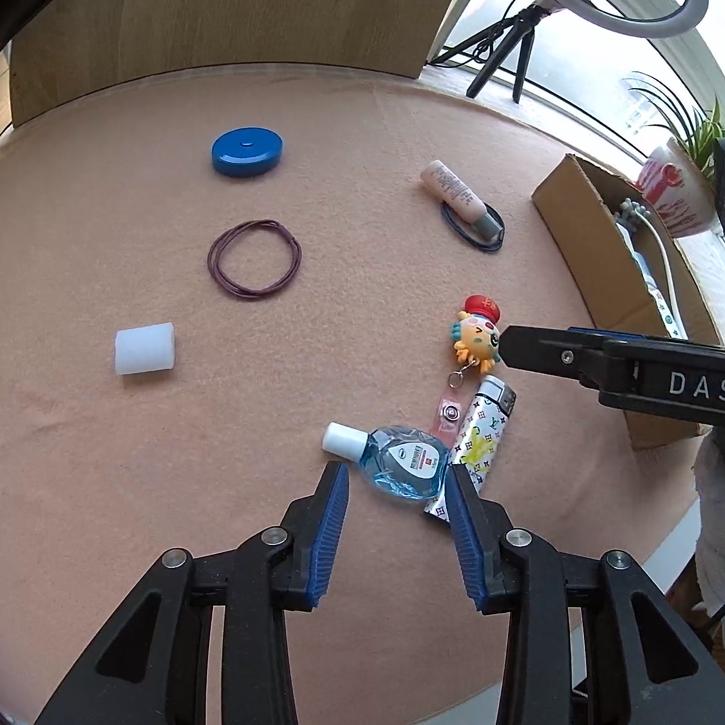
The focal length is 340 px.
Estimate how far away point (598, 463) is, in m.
0.203
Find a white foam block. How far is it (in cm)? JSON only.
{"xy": [142, 348], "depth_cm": 12.1}
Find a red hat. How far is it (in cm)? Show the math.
Location: (483, 305)
Endpoints: (465, 300), (500, 313)
Apparent span = sqrt((500 - 465)^2 + (313 - 300)^2) = 37 px
Physical span: about 2.2 cm
Distance from the camera = focal length * physical span / apparent span = 340 * 2.2 / 37 = 20.2 cm
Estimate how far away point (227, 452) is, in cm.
13.3
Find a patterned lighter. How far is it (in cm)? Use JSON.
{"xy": [489, 411], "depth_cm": 17.2}
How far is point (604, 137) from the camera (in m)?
0.558
